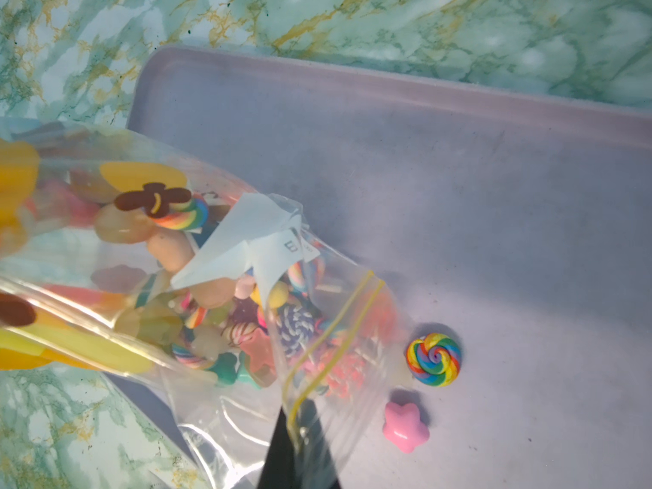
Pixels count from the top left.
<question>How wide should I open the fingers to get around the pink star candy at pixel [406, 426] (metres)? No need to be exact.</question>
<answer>0.02 meters</answer>
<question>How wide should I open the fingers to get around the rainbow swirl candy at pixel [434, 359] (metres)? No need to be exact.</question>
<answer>0.03 meters</answer>
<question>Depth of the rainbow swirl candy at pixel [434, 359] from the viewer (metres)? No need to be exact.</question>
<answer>0.15 meters</answer>
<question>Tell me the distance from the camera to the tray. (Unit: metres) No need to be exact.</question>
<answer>0.15 meters</answer>
